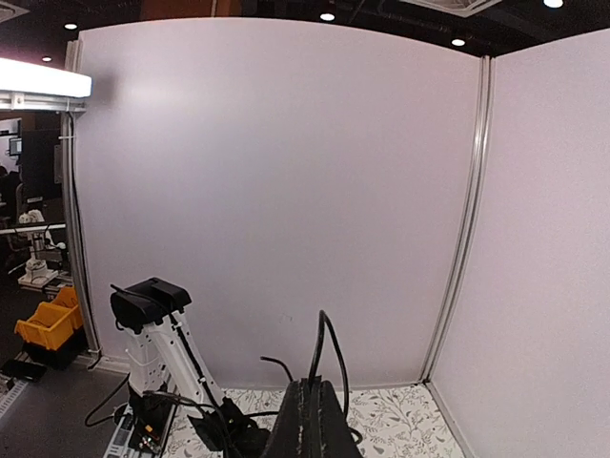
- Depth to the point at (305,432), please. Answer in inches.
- 2.9 inches
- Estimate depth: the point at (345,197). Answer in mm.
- 753 millimeters
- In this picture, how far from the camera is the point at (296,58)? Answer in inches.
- 25.7 inches
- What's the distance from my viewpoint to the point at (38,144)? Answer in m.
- 0.703 meters
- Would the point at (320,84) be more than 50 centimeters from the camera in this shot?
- Yes
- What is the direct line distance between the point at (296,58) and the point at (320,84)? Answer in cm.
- 7.9 centimeters
